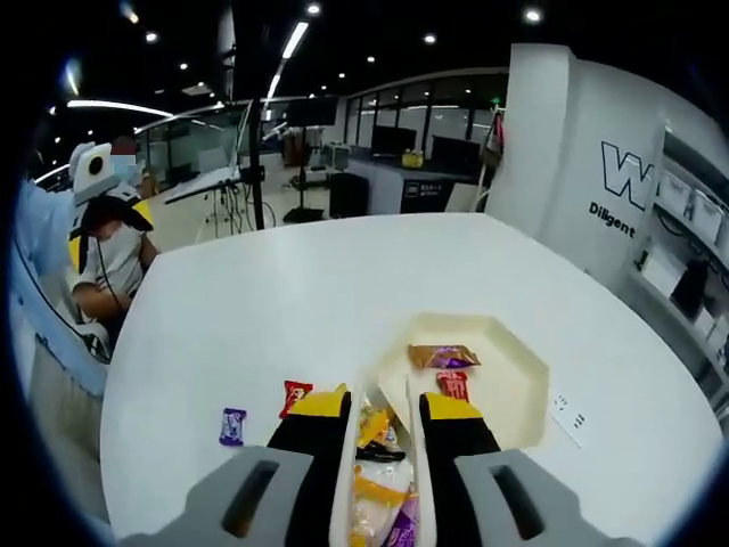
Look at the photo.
Operator: Estimate depth: the surface at 535,319. Report lengths in inches. Digits only.
Robot: 14.6
Operator: Estimate depth: the surface at 505,256. Report lengths in inches. Digits only.
Robot: 22.9
Operator: Estimate depth: the surface at 287,181. Report lengths in inches. Digits only.
Robot: 152.4
Operator: Estimate depth: the surface at 305,279. Report lengths in inches. Digits only.
Robot: 16.0
Operator: Estimate depth: the surface at 396,205. Report lengths in inches. Digits only.
Robot: 83.2
Operator: Estimate depth: the surface at 422,222. Report lengths in inches. Digits only.
Robot: 28.0
Operator: From this vantage point, how far off is the surface at 428,269, in inches? Digits only.
Robot: 18.8
Operator: Let me check the distance from the surface at 396,205 to the surface at 305,279. Report lengths in inches. Digits only.
Robot: 73.7
